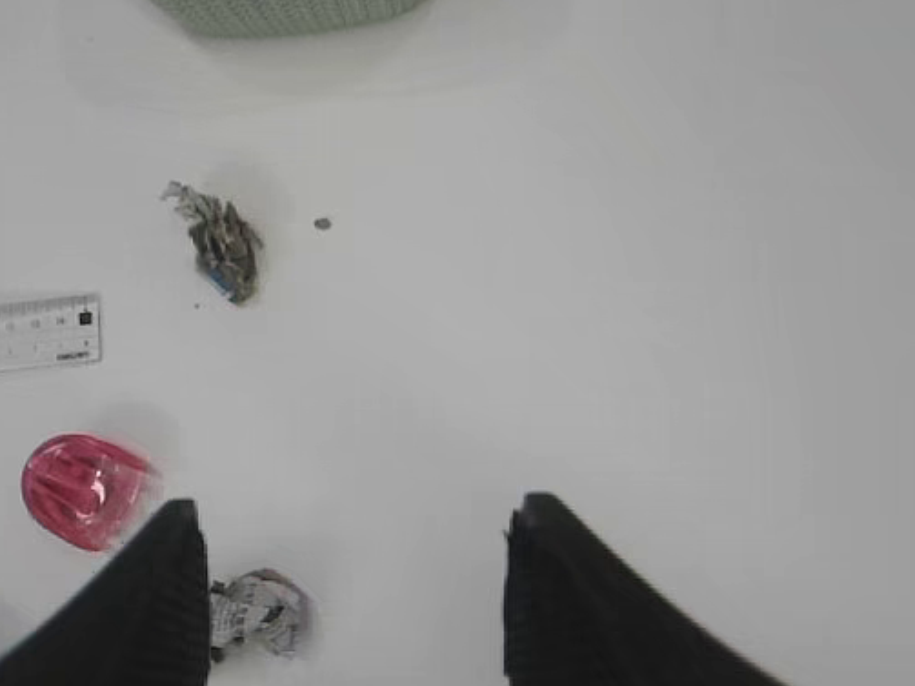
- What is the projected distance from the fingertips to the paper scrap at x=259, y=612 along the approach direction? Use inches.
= 5.0
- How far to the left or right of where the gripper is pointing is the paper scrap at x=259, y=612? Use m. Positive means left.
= +0.028
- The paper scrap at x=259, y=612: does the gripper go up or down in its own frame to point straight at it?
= down
